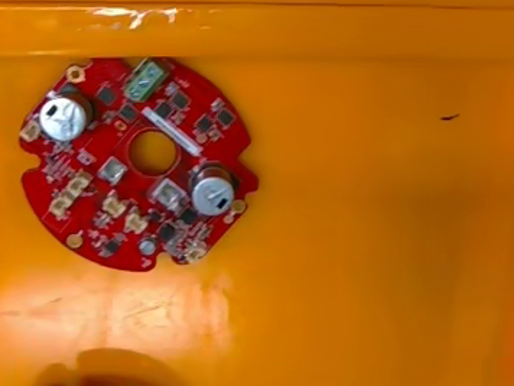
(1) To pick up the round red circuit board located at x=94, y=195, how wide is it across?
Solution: roughly 9.2 cm
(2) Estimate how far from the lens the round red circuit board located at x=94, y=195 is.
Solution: roughly 23.3 cm
